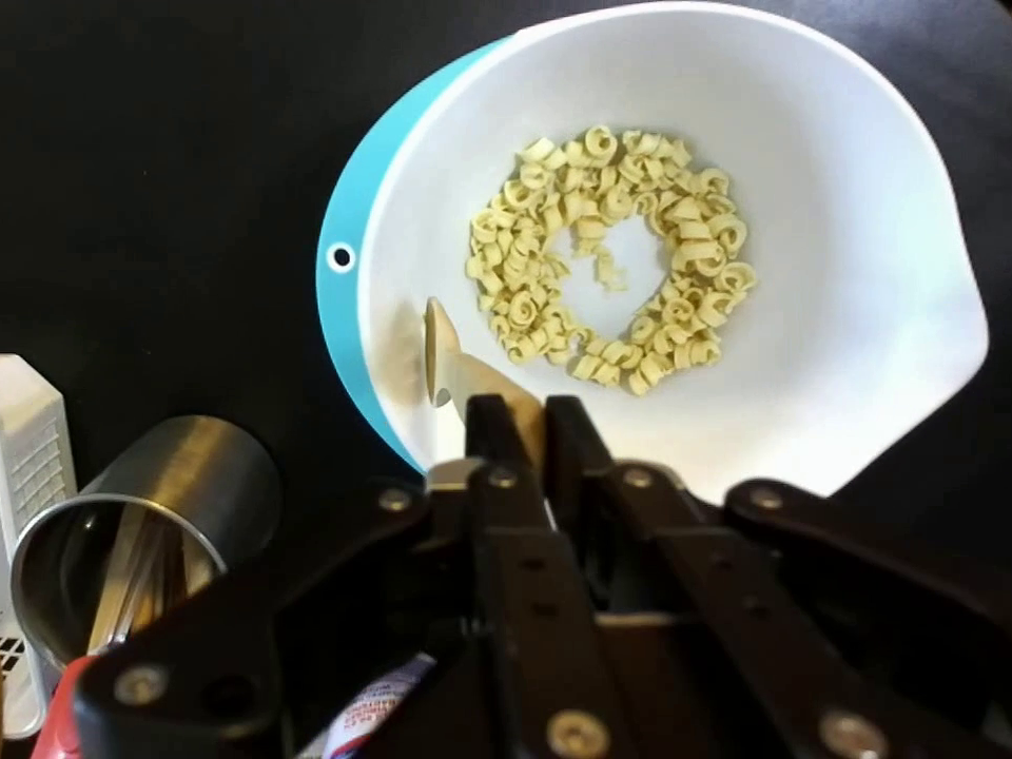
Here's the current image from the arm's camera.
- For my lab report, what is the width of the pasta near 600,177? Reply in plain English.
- It's about 0.182 meters across.
